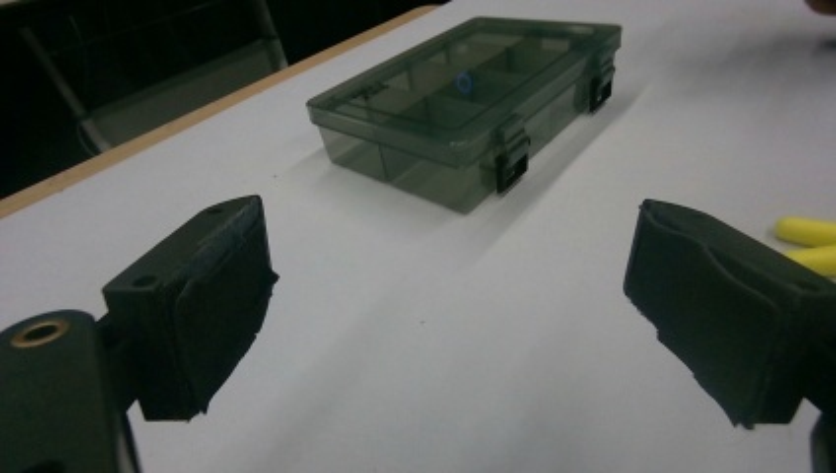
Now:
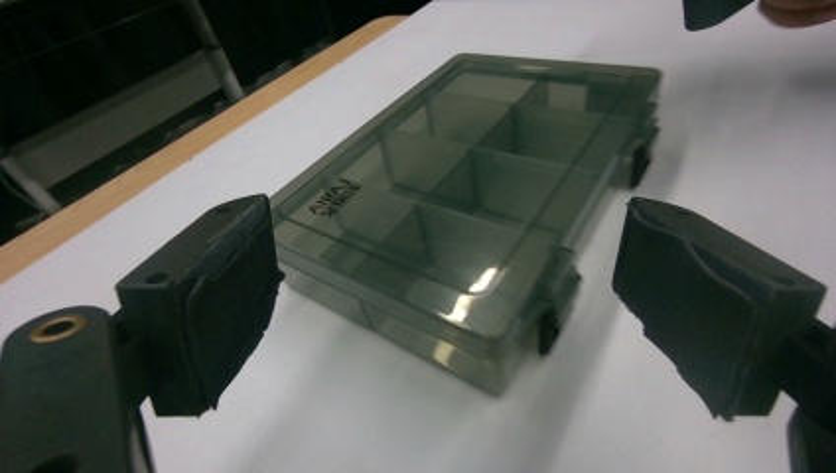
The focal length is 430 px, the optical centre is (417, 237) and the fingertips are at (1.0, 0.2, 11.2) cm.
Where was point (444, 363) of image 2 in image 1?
[433, 195]
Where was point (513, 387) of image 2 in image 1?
[477, 210]
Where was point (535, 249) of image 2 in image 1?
[494, 114]
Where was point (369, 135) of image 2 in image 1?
[400, 62]
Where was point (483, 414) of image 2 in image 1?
[454, 223]
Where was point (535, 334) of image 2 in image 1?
[494, 175]
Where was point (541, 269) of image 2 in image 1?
[497, 123]
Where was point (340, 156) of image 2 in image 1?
[377, 73]
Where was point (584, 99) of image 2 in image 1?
[567, 48]
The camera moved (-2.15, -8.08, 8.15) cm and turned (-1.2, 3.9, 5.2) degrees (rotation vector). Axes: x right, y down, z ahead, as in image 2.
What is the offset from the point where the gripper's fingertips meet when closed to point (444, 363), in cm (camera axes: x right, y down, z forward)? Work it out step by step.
Same point in image 1: (433, 195)
Lens distortion: small
Without the rotation = (433, 195) rotated by (1.2, -3.9, -5.2) degrees = (399, 186)
Shift in y = 186 - 363 = -177 px
Pixels from centre = 186 - 237 = -51 px
Depth = (focal length * move down - pixels from centre * move ahead) / shift = (430 * (-8.08) - (-51) * 8.15) / (-177) = (-3474.4 - (-415.65)) / (-177) = -3058.75 / (-177) = 17.3 cm
Right of the camera = (x - centre x) * depth / focal length = (444 - 417) * 17.3 / 430 = 1.1 cm
Down from the camera = (y - centre y) * depth / focal length = (363 - 237) * 17.3 / 430 = 5.1 cm
From the fingertips = (right, down, depth) - fingertips = (1.1, 5.1, 17.3) - (1.0, 0.2, 11.2) = (0.1, 4.9, 6.1) cm
Would closing now pinch that exact spot? no
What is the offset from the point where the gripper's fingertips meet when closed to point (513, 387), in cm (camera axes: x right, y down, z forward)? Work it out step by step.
Same point in image 1: (477, 210)
Lens distortion: small
Without the rotation = (477, 210) rotated by (1.2, -3.9, -5.2) degrees = (444, 197)
Shift in y = 197 - 387 = -190 px
Pixels from centre = 197 - 237 = -40 px
Depth = (focal length * move down - pixels from centre * move ahead) / shift = (430 * (-8.08) - (-40) * 8.15) / (-190) = (-3474.4 - (-326)) / (-190) = -3148.4 / (-190) = 16.6 cm
Right of the camera = (x - centre x) * depth / focal length = (513 - 417) * 16.6 / 430 = 3.7 cm
Down from the camera = (y - centre y) * depth / focal length = (387 - 237) * 16.6 / 430 = 5.8 cm
From the fingertips = (right, down, depth) - fingertips = (3.7, 5.8, 16.6) - (1.0, 0.2, 11.2) = (2.7, 5.6, 5.4) cm
Would closing now pinch that exact spot? no
